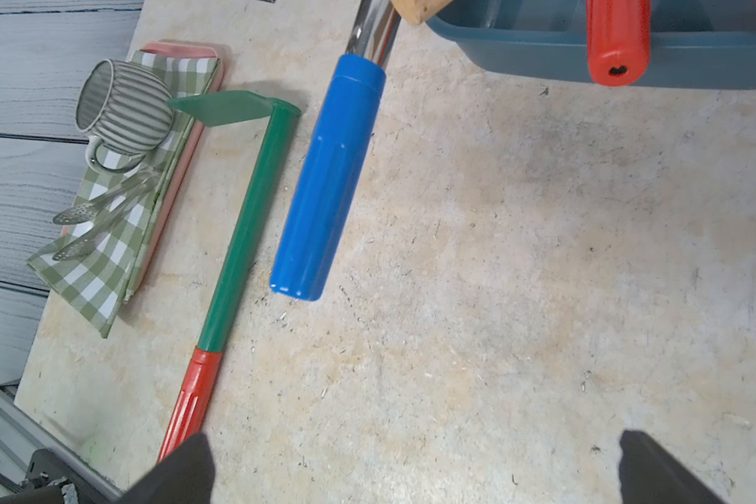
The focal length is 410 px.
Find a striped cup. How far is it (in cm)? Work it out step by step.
Position in the image: (122, 107)
Opposite edges: (75, 110), (171, 126)
Size in pixels = √((171 - 75)² + (126 - 110)²) = 97 px
Physical size ≈ 11.0 cm
Depth = focal length · physical size / size in pixels = 410 · 11.0 / 97 = 46.5 cm
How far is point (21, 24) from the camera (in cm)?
70.6
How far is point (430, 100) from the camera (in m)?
0.343
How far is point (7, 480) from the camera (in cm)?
46.2
